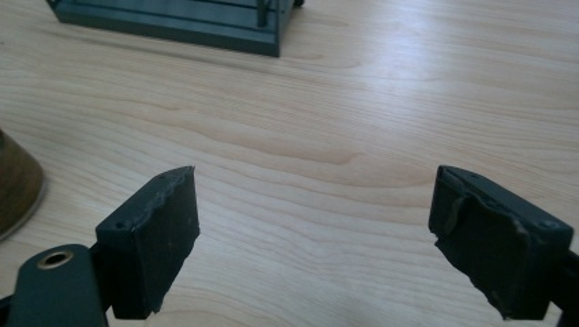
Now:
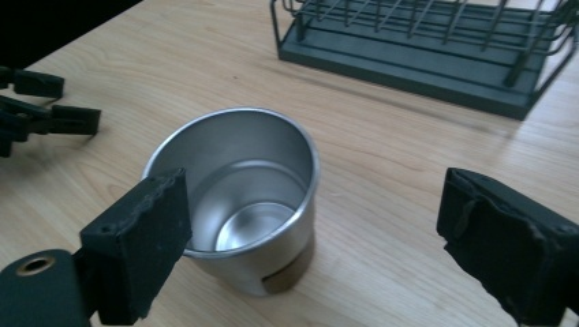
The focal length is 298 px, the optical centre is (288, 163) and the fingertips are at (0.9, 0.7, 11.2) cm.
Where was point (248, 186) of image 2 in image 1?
out of view
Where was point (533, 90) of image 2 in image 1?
[277, 28]
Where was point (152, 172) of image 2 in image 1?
out of view
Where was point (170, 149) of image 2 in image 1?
out of view
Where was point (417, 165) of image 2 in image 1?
[174, 105]
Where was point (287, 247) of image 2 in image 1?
out of view
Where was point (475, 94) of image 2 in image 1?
[236, 36]
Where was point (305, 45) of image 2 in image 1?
[81, 4]
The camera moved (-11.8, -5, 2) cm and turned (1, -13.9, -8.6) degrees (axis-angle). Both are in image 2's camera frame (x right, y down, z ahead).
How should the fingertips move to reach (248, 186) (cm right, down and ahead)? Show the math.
In image 1: out of view, so can't triangulate
Depth by eye: about 19.4 cm
Right of the camera = (x - centre x) * depth / focal length = (248 - 288) * 19.4 / 298 = -2.6 cm
Down from the camera = (y - centre y) * depth / focal length = (186 - 163) * 19.4 / 298 = 1.5 cm
From the fingertips = (right, down, depth) - fingertips = (-2.6, 1.5, 19.4) - (0.9, 0.7, 11.2) = (-3.5, 0.8, 8.2) cm
Would closing now pinch that exact spot? no
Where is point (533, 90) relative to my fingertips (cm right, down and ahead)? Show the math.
In image 1: (277, 28)
Lens distortion: small
Without the rotation = (277, 28) rotated by (-1, 13.9, 8.6) degrees = (370, 36)
Shift in x = 370 - 533 = -163 px
Pixels from centre = 370 - 288 = 82 px
Depth = (focal length * move right - pixels from centre * move ahead) / shift = (298 * (-11.8) - 82 * 2) / (-163) = (-3516.4 - 164) / (-163) = -3680.4 / (-163) = 22.6 cm
Right of the camera = (x - centre x) * depth / focal length = (533 - 288) * 22.6 / 298 = 18.6 cm
Down from the camera = (y - centre y) * depth / focal length = (90 - 163) * 22.6 / 298 = -5.5 cm
From the fingertips = (right, down, depth) - fingertips = (18.6, -5.5, 22.6) - (0.9, 0.7, 11.2) = (17.7, -6.2, 11.4) cm
Would closing now pinch that exact spot? no
